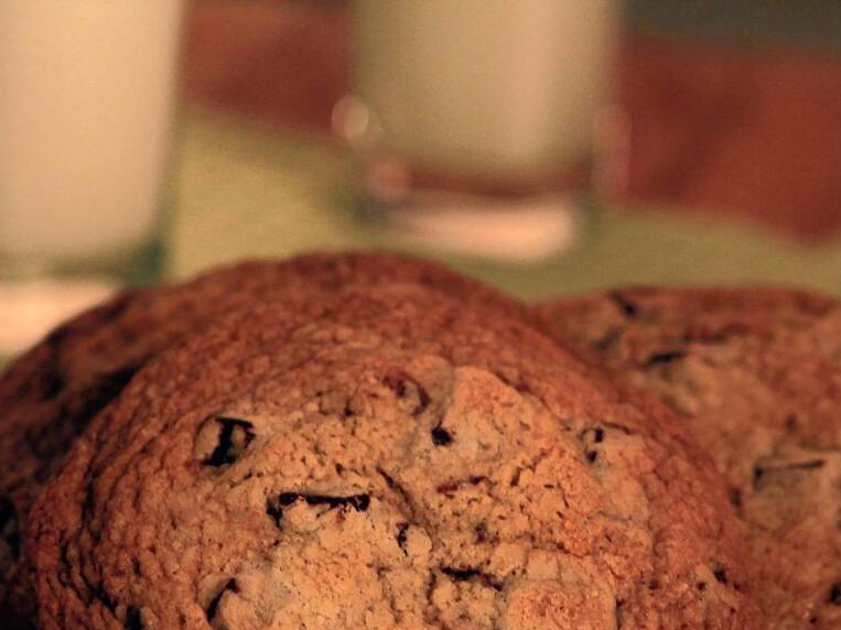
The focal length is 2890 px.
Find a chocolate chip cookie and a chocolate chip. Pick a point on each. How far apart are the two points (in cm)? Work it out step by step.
Chocolate chip cookie: at (390, 561), depth ~ 36.6 cm
Chocolate chip: at (315, 499), depth ~ 36.8 cm
Difference across the image ~ 1.2 cm
Depth difference = 36.8 - 36.6 = 0.2 cm
Distance = sqrt(difference across the image**2 + depth difference**2) = sqrt(1.2**2 + 0.2**2) = 1.2 cm
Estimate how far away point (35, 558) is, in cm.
37.0
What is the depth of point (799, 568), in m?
0.39
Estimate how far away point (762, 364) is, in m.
0.42
